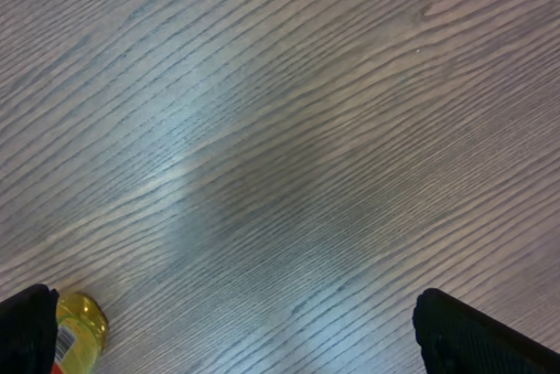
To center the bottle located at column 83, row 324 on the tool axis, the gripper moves 12.6 cm to the left and 15.1 cm down.
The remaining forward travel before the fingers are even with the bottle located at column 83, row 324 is 13.0 cm.
